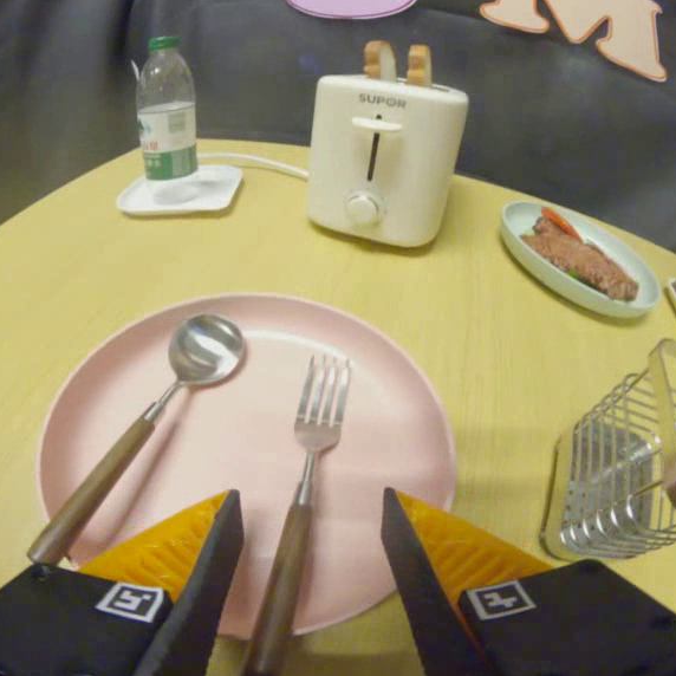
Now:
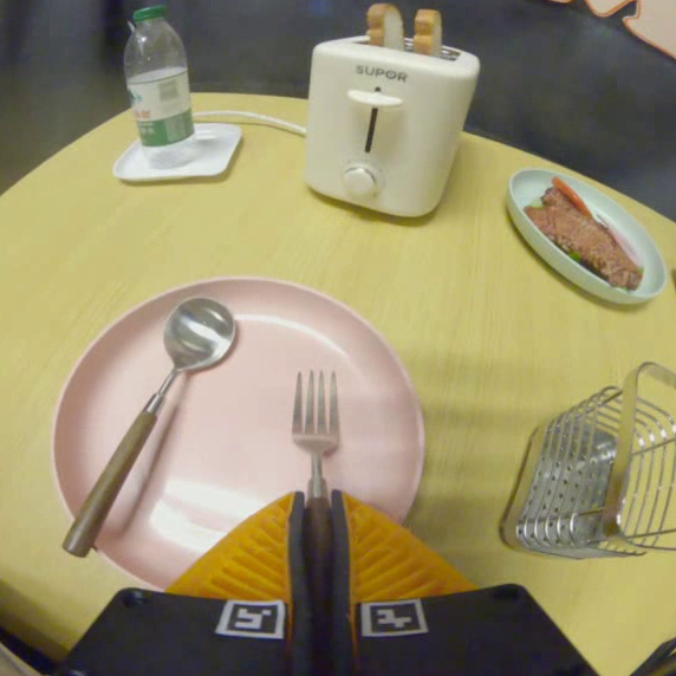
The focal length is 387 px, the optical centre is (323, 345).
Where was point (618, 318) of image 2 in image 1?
[619, 332]
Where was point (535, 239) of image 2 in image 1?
[533, 262]
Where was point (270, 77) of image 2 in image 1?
[267, 126]
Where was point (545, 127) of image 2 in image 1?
[530, 165]
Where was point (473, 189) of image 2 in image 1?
[468, 223]
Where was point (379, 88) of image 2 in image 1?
[381, 115]
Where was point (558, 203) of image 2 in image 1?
[550, 230]
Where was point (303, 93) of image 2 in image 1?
[302, 135]
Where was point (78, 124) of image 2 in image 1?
[80, 166]
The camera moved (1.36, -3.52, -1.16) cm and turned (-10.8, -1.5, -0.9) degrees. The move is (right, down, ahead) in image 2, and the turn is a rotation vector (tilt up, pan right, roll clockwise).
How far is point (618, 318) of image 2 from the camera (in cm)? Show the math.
Same point in image 1: (619, 332)
Lens distortion: too large to triangulate
Depth by eye ~ 29.6 cm
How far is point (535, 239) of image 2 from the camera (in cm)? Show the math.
Same point in image 1: (533, 262)
Lens distortion: too large to triangulate
Depth by eye ~ 31.1 cm
